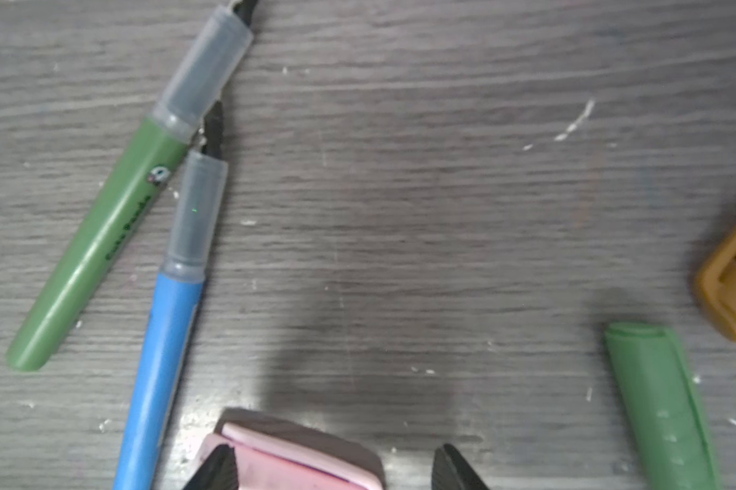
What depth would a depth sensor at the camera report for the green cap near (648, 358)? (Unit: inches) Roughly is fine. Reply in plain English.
Its depth is about 3 in.

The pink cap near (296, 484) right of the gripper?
Nope.

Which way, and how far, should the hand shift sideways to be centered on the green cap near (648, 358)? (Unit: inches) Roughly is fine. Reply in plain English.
Should be 3 in to the right.

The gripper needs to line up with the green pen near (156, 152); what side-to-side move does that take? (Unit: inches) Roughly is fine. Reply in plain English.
About 2 in to the left.

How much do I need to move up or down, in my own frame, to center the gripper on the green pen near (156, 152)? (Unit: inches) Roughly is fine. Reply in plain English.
3 in up relative to the gripper axis.

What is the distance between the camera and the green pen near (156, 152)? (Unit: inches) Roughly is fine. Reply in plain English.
Roughly 4 in from the viewpoint.

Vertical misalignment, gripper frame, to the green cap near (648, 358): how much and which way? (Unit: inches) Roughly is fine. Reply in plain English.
You need 1 in up.

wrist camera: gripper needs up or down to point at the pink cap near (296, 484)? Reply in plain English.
Down, in the camera frame.

